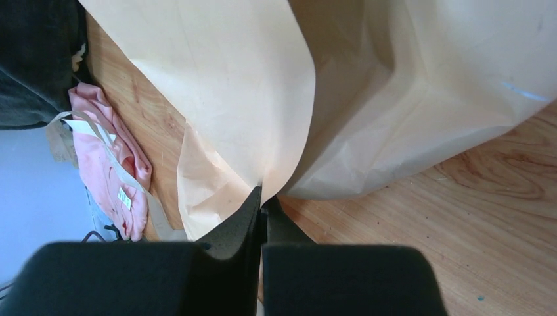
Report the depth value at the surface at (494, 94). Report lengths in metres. It's about 0.12m away.
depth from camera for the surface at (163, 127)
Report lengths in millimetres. Roughly 347mm from the viewpoint.
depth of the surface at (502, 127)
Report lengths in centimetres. Its depth is about 12cm.
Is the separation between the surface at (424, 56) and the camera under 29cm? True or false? True
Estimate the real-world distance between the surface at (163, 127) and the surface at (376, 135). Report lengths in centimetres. Approximately 28cm.
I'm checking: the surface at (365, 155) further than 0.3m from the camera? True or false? False
